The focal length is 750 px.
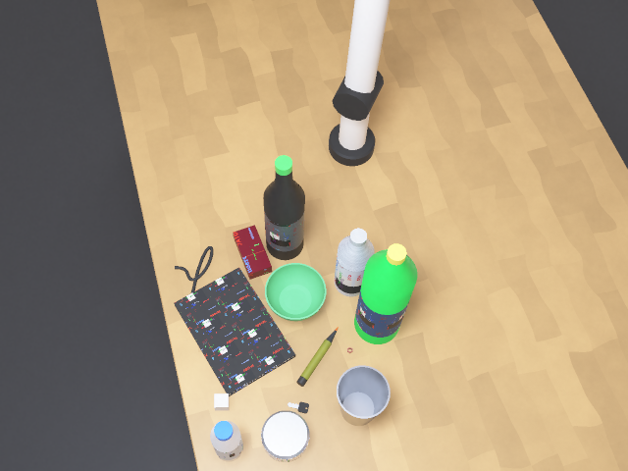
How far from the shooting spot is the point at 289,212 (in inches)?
52.92

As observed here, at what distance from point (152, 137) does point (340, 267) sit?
54.1 centimetres

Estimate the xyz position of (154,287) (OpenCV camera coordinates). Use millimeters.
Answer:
(-515, 169, 2432)

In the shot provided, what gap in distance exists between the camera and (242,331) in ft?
4.684

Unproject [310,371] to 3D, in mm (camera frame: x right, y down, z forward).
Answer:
(-6, 251, 1393)

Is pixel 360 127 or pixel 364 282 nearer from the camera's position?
pixel 364 282

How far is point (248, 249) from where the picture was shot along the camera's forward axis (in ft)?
4.891

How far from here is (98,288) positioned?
2425 millimetres

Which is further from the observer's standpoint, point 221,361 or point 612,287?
point 612,287

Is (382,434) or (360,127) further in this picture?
(360,127)

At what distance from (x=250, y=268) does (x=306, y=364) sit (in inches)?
8.54

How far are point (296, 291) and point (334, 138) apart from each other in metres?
0.351

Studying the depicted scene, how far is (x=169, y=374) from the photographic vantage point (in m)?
2.303

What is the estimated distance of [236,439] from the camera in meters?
1.247

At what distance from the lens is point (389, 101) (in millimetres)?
1700

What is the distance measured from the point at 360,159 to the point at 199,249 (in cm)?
38.8

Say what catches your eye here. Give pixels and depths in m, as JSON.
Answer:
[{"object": "can", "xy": [285, 436], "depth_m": 1.317}, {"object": "cup", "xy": [362, 394], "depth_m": 1.386}, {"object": "bottle", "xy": [385, 294], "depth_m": 1.228}]

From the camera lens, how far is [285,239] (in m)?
1.431
